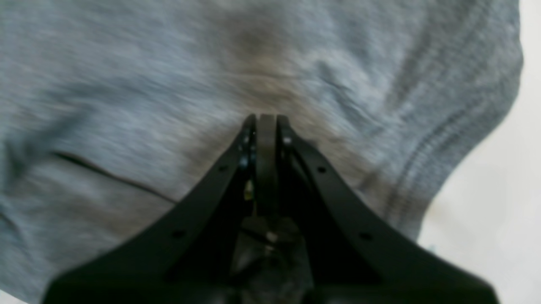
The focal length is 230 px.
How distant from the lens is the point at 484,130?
119mm

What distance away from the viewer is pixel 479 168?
0.408 ft

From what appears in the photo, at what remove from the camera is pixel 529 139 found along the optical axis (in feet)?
0.395

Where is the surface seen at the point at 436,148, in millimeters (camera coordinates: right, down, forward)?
(87, -2, 122)

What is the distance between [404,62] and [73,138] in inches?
7.34

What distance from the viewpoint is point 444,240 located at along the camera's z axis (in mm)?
132

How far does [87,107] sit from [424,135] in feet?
0.608

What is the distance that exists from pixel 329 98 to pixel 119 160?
122 mm

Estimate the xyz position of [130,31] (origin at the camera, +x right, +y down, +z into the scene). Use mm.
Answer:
(-75, -65, 123)

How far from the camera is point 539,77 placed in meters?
0.115

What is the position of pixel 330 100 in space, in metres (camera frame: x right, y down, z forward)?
(0.031, -0.027, 0.122)

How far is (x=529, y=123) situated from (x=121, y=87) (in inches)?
8.62

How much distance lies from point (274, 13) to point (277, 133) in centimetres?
6.4

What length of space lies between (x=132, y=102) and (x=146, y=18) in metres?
0.045

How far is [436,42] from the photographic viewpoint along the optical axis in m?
0.117

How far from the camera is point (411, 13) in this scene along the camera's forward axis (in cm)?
11.5

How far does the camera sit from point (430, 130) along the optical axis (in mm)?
122

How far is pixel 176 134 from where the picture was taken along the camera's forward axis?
0.129m
